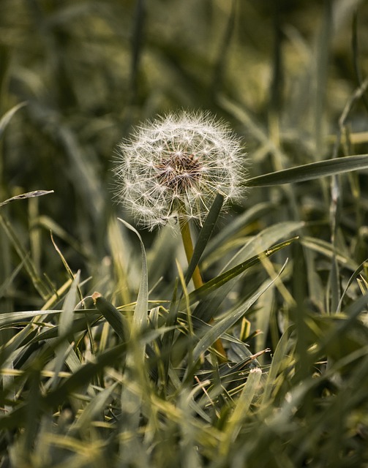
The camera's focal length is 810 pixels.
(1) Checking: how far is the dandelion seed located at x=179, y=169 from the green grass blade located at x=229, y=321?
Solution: Straight line: 0.054 m.
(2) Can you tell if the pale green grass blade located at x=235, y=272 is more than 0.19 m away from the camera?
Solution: yep
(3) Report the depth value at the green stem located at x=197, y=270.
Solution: 0.282 m or so.
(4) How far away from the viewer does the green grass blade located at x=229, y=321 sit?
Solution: 0.275 m or so.
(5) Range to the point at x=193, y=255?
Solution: Its depth is about 0.271 m.
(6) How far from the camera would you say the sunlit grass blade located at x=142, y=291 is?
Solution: The sunlit grass blade located at x=142, y=291 sits about 0.274 m away.
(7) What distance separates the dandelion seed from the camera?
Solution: About 0.266 m.
